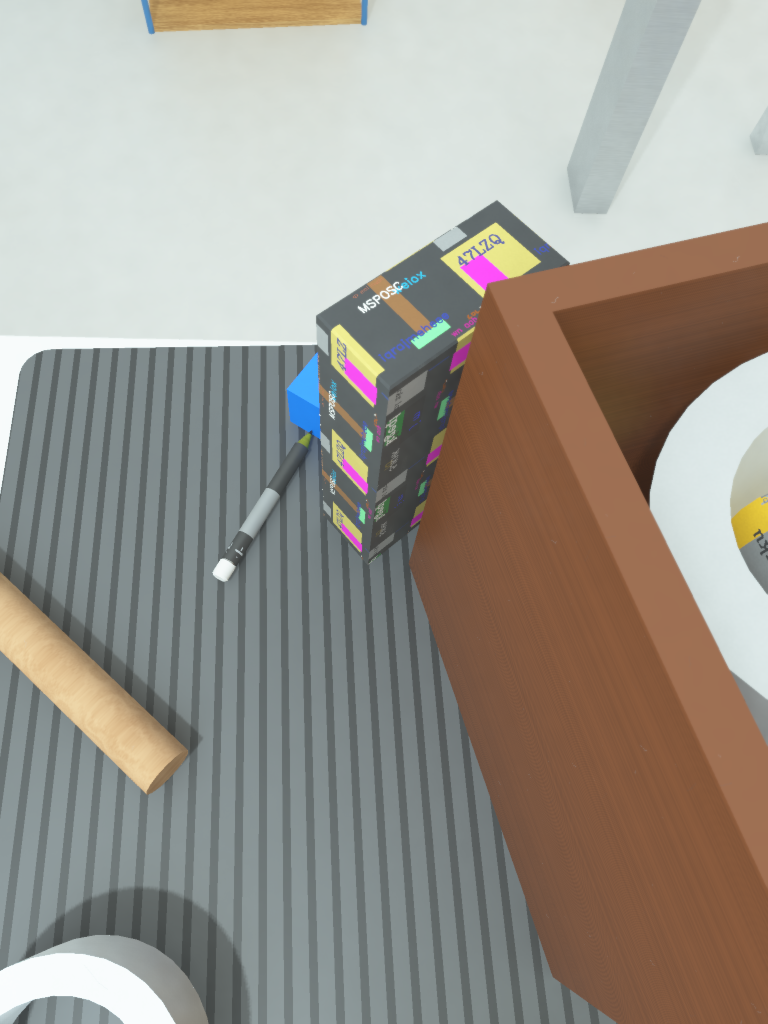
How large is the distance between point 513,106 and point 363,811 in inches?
70.19

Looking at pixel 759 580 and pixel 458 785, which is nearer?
pixel 759 580

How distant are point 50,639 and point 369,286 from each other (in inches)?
8.80

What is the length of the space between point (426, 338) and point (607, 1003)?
23.6 centimetres

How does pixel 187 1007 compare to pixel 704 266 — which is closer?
pixel 704 266

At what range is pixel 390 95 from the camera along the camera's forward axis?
5.561 feet

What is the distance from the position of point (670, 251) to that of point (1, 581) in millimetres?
323

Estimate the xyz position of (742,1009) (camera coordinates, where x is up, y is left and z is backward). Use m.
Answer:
(-0.107, -0.077, -0.156)

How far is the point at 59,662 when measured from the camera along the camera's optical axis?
0.332m

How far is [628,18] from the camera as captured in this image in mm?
1286

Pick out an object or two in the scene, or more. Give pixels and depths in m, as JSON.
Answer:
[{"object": "pen", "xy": [262, 509], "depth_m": 0.386}]

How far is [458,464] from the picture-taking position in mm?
253

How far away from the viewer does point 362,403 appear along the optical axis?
0.833 feet

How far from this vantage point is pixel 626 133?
1397 millimetres

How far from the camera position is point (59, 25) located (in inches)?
67.74

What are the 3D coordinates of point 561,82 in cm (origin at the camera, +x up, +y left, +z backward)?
(104.2, -43.0, -175.0)

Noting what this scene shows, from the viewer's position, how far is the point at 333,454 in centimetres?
31.6

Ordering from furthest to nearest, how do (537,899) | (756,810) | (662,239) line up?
(662,239)
(537,899)
(756,810)
